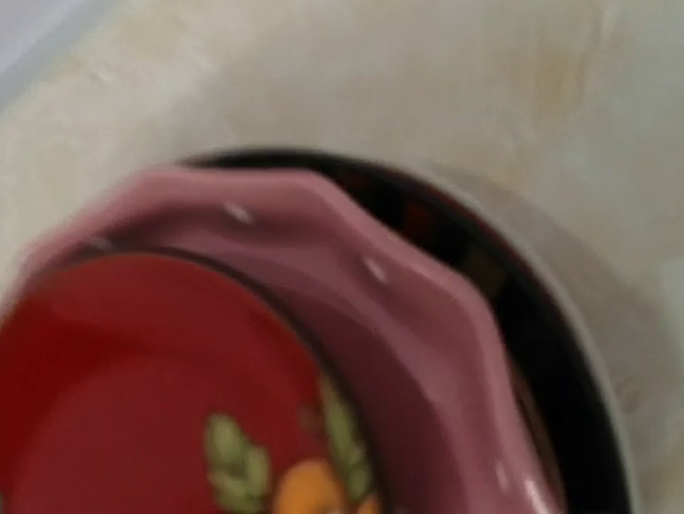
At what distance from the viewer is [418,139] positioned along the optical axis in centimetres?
24.8

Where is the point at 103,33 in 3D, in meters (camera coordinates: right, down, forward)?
(-0.099, -0.094, 0.333)

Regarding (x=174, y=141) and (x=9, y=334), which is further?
(x=174, y=141)

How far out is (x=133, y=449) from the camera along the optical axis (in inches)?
7.84

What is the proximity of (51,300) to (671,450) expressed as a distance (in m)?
0.162

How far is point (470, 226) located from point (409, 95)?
7.7cm

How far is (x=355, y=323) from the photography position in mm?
178

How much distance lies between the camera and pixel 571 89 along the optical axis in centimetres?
22.7

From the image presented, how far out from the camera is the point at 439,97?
24.8 cm

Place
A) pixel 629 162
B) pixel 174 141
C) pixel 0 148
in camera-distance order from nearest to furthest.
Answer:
pixel 629 162
pixel 174 141
pixel 0 148

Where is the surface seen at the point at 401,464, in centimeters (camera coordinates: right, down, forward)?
(1.2, 4.0, 16.1)

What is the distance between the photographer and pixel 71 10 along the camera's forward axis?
362mm

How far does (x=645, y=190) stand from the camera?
0.694ft

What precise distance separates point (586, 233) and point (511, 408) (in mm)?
82

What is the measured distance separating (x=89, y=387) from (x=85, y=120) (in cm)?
15.1

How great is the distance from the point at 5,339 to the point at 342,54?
13.8 centimetres

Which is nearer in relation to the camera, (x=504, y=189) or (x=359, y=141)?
(x=504, y=189)

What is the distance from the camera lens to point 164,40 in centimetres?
31.3

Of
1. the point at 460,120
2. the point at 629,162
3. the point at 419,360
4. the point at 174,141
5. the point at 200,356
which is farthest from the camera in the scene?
the point at 174,141

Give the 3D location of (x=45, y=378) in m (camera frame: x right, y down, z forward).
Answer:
(-0.080, 0.033, 0.215)

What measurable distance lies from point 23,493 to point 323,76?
0.522 ft

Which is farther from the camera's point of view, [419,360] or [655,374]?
[655,374]

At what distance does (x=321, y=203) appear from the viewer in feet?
0.597
